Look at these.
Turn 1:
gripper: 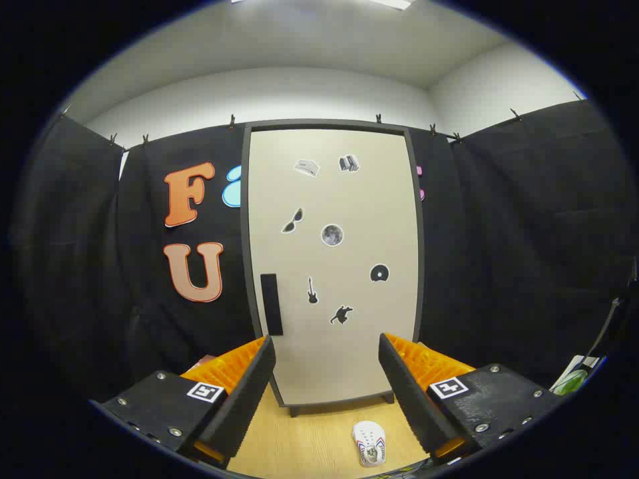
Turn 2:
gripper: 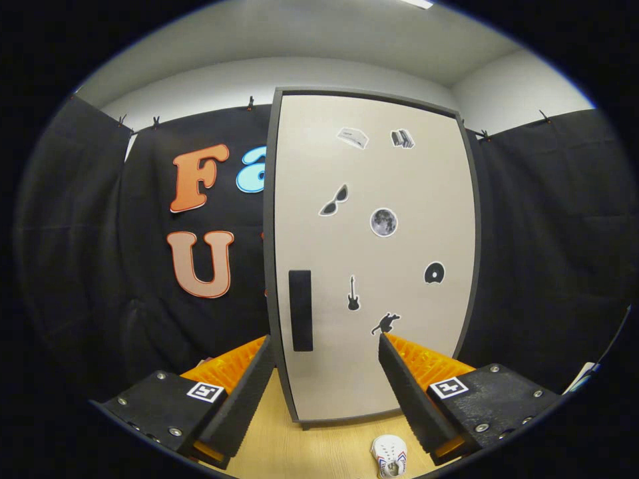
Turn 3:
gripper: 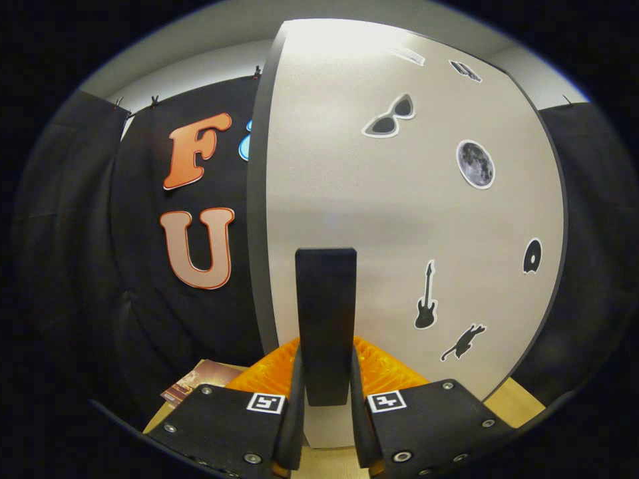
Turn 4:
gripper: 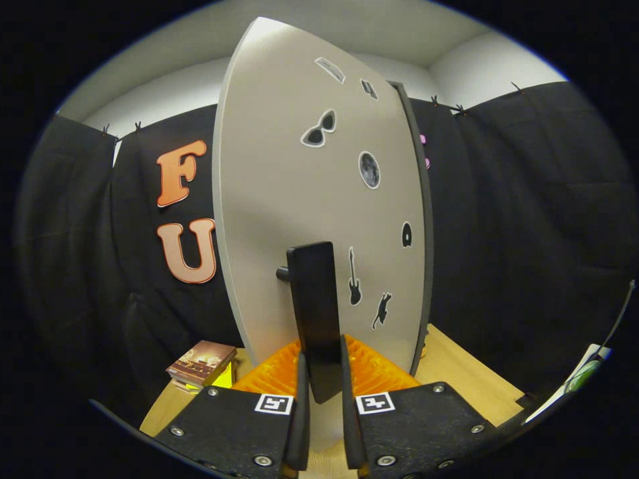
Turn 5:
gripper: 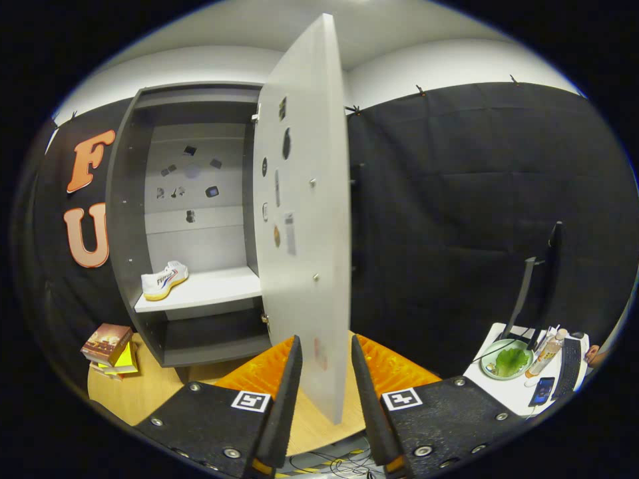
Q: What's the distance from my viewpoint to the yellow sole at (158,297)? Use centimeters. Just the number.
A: 37.5
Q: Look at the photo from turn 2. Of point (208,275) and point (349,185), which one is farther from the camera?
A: point (208,275)
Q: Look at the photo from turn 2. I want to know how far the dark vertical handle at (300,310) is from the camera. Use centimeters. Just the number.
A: 30.7
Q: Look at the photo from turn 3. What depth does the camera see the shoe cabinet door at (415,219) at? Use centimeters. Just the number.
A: 14.6
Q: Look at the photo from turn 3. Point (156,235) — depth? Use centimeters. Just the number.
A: 65.6
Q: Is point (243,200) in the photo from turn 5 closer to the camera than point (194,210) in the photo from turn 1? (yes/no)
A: yes
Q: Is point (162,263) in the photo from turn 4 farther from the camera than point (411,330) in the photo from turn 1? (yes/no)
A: yes
